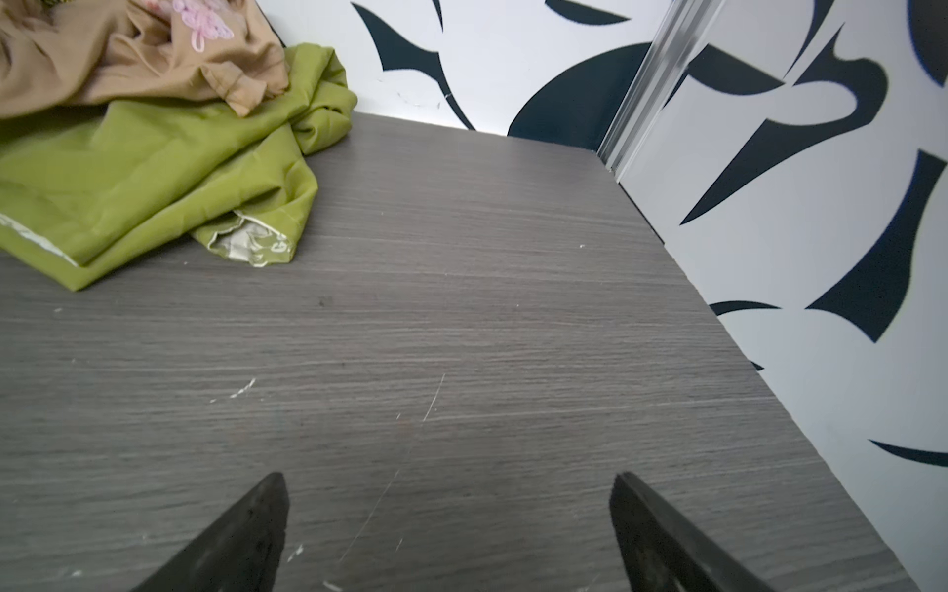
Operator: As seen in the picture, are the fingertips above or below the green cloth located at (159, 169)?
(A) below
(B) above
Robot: (A)
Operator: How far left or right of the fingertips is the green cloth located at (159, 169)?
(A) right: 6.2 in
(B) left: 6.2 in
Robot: (B)
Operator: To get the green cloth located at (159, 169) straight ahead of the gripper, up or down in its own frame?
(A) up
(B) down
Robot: (A)
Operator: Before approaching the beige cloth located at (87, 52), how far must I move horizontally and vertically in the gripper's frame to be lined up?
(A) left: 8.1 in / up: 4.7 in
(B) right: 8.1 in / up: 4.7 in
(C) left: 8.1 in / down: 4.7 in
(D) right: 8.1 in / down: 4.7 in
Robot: (A)
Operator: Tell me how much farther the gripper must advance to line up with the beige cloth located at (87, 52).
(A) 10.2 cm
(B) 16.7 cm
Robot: (B)
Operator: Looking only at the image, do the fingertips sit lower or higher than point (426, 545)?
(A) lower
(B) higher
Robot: (B)
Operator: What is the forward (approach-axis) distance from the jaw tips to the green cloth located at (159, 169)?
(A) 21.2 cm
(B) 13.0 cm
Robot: (B)
